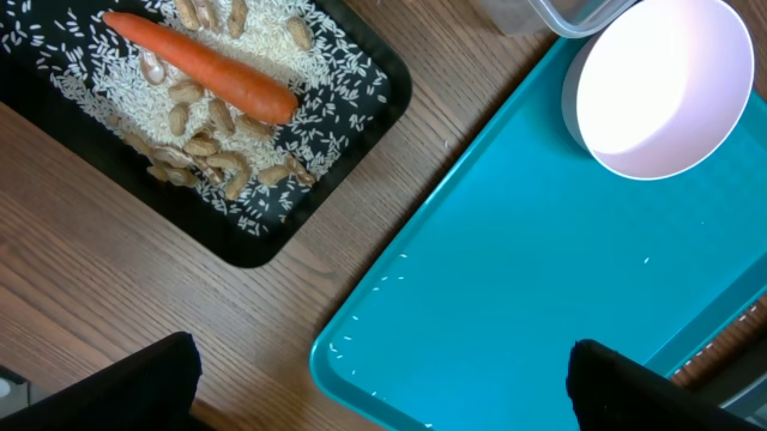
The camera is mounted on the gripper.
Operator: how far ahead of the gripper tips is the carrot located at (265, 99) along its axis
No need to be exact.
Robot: 8 inches
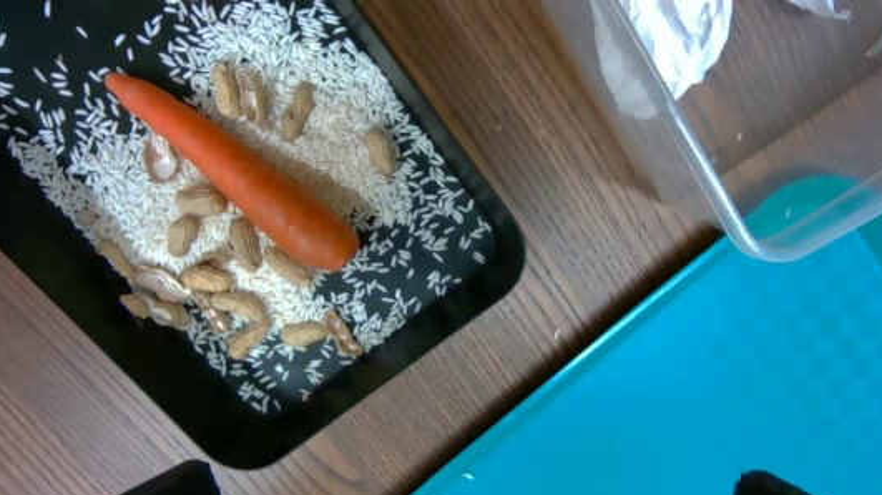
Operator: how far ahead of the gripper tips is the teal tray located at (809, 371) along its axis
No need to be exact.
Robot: 7 inches
